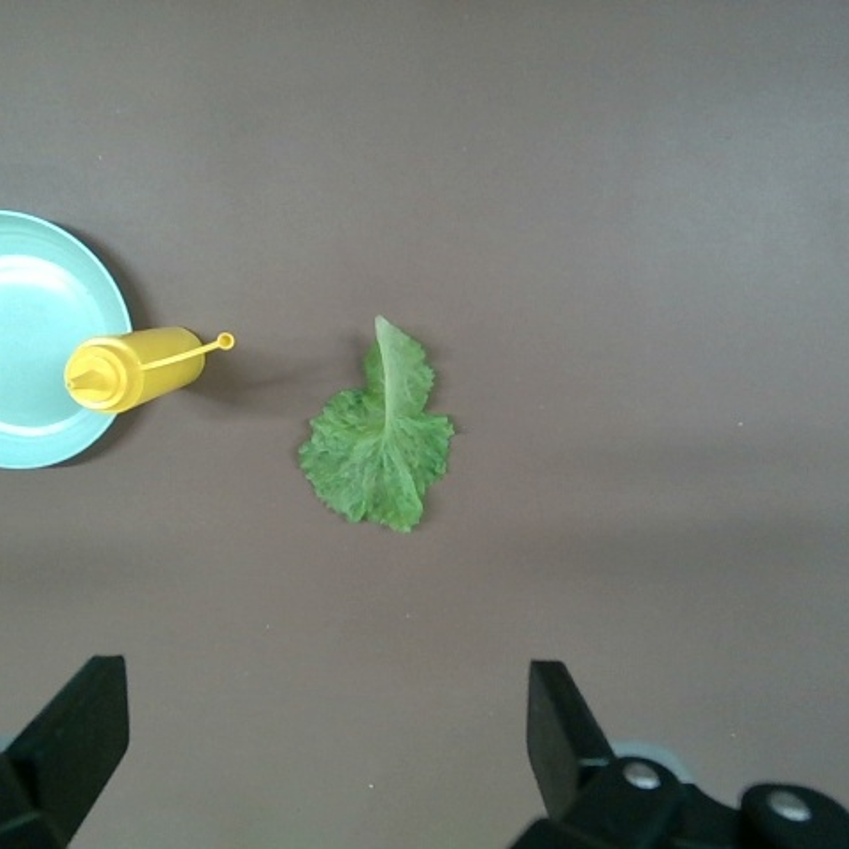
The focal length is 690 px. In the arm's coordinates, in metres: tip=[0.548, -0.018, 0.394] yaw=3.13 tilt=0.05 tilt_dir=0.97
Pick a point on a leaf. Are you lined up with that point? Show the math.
Leaf: pixel (377, 450)
Where the gripper would land: (375, 425)
Offset right in the picture: about 0.001 m
Offset up in the picture: about -0.020 m
Picture right, in the arm's axes = (cos(yaw), sin(yaw)) = (cos(3.13), sin(3.13)) = (-1.000, 0.012)
Picture up, in the arm's axes = (-sin(yaw), cos(yaw)) = (-0.012, -1.000)
Move = offset right * picture right + offset up * picture up = 0.001 * (-1.000, 0.012) + (-0.020) * (-0.012, -1.000) = (-0.001, 0.020) m
Goal = tip + move = (0.548, -0.018) + (-0.001, 0.020) = (0.547, 0.002) m
Length of the move = sqrt((-0.001)^2 + 0.020^2) = 0.02002 m
Lined up (within 0.02 m)? 0.02002 >= 0.02, so no
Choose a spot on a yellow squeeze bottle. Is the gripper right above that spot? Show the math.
Yellow squeeze bottle: pixel (114, 372)
Where the gripper would land: (375, 425)
Offset right in the picture: about -0.149 m
Offset up in the picture: about 0.055 m
Picture right, in the arm's axes = (cos(yaw), sin(yaw)) = (cos(3.13), sin(3.13)) = (-1.000, 0.012)
Picture up, in the arm's axes = (-sin(yaw), cos(yaw)) = (-0.012, -1.000)
Move = offset right * picture right + offset up * picture up = -0.149 * (-1.000, 0.012) + 0.055 * (-0.012, -1.000) = (0.148, -0.057) m
Goal = tip + move = (0.548, -0.018) + (0.148, -0.057) = (0.696, -0.075) m
Length of the move = sqrt(0.148^2 + (-0.057)^2) = 0.159 m
Lined up (within 0.02 m)? 0.159 >= 0.02, so no
